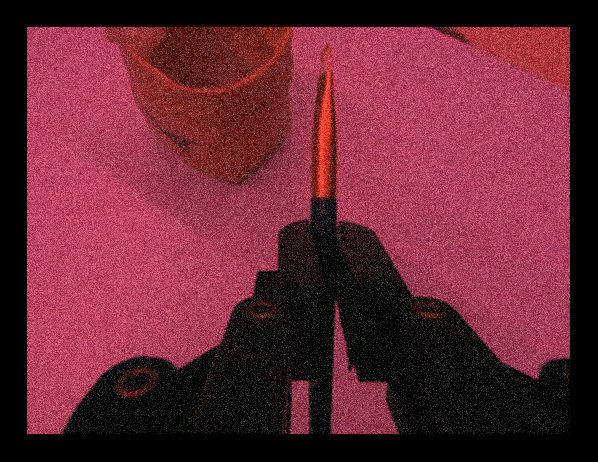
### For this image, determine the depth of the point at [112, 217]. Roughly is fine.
Close to 0.20 meters.

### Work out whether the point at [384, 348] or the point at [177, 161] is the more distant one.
It would be the point at [177, 161].

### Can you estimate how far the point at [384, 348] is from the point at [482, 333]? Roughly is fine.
Best guess: 0.14 meters.

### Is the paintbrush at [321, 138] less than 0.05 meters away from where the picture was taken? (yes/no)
no

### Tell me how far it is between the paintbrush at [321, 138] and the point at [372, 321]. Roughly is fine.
The distance is about 0.04 meters.

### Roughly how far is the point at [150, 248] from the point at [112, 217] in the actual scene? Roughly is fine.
approx 0.03 meters

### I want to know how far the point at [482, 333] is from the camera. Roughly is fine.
The depth is 0.19 meters.

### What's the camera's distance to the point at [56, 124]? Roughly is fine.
Around 0.22 meters.

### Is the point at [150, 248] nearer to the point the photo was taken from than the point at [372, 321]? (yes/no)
no

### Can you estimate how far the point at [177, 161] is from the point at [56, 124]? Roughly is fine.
Around 0.08 meters.

